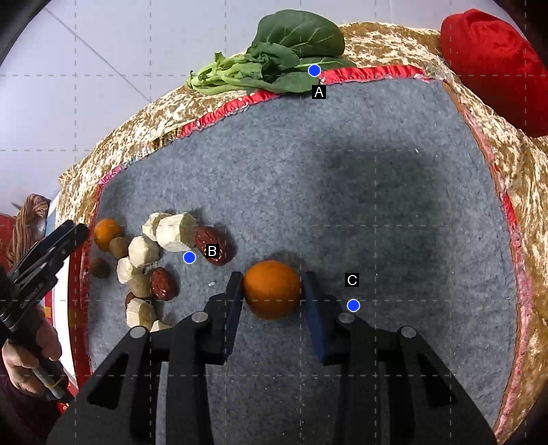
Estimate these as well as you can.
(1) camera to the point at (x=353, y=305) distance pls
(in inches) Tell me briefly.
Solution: That's 4 in.
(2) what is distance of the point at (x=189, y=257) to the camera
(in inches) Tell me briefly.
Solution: The point at (x=189, y=257) sits about 6 in away.
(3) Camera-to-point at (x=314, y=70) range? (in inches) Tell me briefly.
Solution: I'd say 5 in.
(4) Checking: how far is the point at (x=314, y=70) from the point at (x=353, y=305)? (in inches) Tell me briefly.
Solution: Estimated: 7 in.
